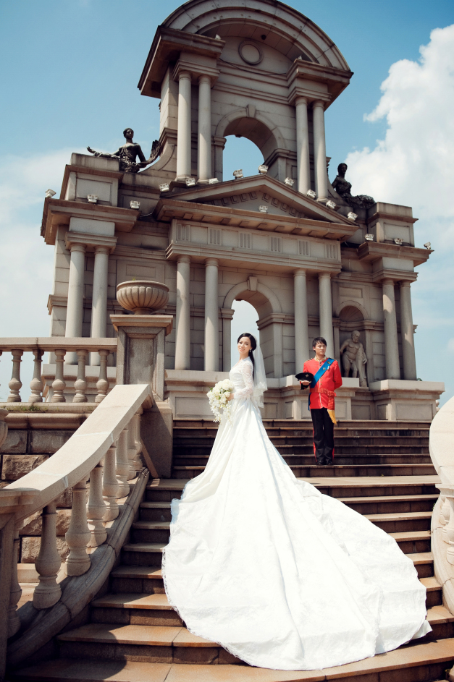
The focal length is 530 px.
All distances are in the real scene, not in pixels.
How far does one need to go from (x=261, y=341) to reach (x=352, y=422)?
5.66 m

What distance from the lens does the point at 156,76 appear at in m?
17.8

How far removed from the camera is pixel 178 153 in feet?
54.2

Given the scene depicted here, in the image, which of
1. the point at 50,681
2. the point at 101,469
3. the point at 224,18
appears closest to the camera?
the point at 50,681

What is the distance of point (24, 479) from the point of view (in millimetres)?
3871

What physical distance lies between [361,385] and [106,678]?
47.4ft

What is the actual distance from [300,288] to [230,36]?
367 inches

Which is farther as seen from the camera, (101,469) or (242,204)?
(242,204)

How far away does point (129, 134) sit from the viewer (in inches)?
681

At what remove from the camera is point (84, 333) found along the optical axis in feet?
48.8

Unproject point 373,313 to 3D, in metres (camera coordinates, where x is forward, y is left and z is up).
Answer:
(18.18, -4.98, 0.94)

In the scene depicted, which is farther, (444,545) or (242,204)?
(242,204)

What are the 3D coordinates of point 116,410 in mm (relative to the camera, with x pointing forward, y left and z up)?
(5478, 1135, -712)

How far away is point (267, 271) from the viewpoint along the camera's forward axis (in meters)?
16.8

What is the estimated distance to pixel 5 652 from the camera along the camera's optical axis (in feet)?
11.2

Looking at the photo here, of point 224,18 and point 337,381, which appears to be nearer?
point 337,381

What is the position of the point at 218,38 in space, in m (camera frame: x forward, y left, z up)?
(16.91, 0.27, 9.57)

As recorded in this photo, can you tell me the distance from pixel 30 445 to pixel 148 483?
4.69 feet

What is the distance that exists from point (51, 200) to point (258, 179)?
6.01 m

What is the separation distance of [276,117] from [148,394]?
15033 mm

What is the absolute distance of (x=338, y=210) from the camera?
18.3 meters

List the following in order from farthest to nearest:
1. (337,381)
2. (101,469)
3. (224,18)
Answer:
(224,18) → (337,381) → (101,469)

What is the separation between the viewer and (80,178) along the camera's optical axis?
15157 millimetres
